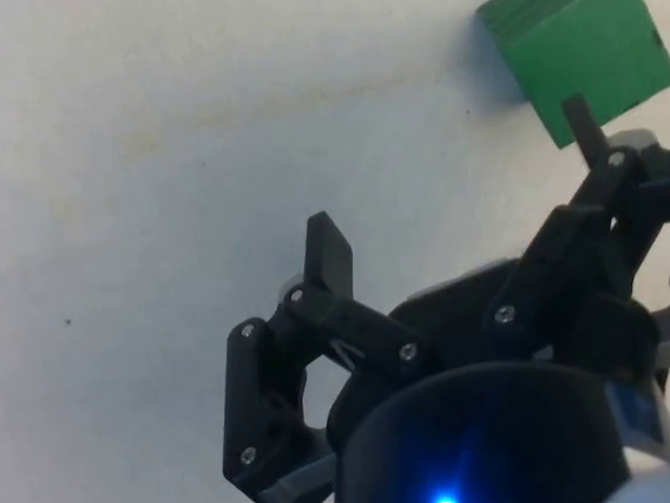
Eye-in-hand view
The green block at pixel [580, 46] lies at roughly 9.6 in from the camera.
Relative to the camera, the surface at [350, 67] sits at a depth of 12.3 in.
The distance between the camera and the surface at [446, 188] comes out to 13.5 in.
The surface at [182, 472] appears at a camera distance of 18.2 in.
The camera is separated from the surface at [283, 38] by 12.0 in.
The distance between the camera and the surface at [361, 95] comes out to 12.5 in.
